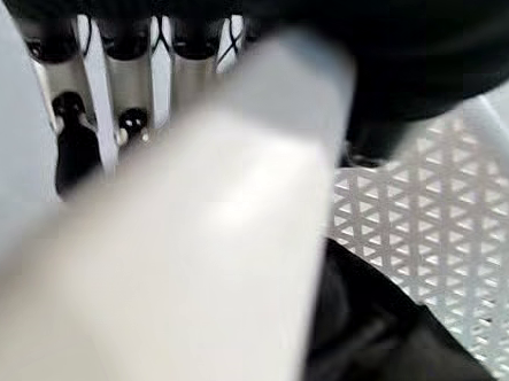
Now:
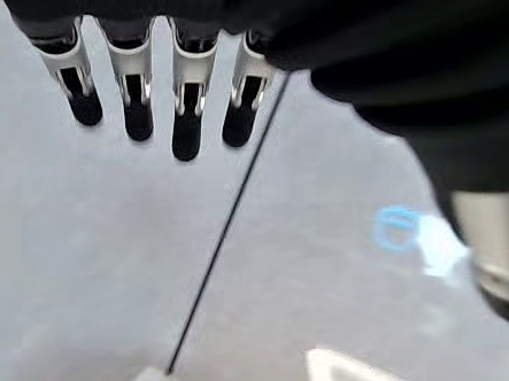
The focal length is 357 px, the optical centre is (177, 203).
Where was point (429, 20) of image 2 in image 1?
on the gripper
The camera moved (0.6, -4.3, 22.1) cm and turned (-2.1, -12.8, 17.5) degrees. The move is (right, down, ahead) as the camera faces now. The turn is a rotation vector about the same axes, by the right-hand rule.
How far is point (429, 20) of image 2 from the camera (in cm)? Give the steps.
Same point in image 1: it moves with the camera, so can't triangulate
Depth: about 6.2 cm
